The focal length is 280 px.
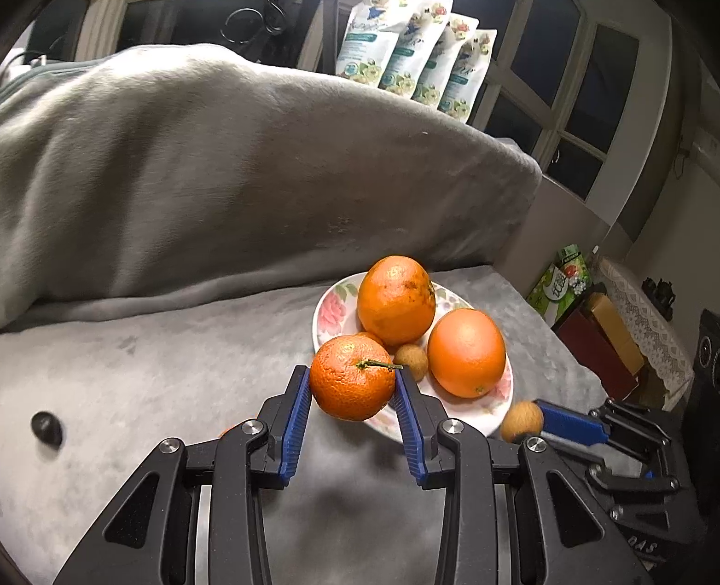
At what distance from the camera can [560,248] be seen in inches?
24.02

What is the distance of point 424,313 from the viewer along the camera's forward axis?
0.214 meters

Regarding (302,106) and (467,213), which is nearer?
(302,106)

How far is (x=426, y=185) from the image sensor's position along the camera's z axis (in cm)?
27.3

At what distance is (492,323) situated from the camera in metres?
0.208

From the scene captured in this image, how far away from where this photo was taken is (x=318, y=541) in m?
0.113

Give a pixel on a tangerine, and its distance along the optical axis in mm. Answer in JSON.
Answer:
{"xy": [351, 384], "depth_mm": 100}

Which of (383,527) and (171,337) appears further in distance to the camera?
(171,337)

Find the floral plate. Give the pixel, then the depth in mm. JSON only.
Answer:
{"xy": [328, 311], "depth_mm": 221}

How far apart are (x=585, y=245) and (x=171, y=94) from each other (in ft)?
3.389

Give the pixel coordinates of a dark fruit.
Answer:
(46, 425)

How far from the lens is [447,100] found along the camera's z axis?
405 mm

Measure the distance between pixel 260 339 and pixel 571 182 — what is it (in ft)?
6.679

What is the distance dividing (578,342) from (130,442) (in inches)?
35.10

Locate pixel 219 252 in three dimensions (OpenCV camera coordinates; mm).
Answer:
(-116, -33, 213)

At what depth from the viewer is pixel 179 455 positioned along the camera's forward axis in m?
0.058

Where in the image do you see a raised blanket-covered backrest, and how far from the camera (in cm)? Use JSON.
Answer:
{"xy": [219, 178], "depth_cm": 16.6}

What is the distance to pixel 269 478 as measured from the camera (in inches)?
2.44

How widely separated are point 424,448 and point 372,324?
144 mm

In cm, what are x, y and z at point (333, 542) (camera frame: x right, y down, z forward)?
(-1.4, 14.3, 11.5)

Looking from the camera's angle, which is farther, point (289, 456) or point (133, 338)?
point (133, 338)
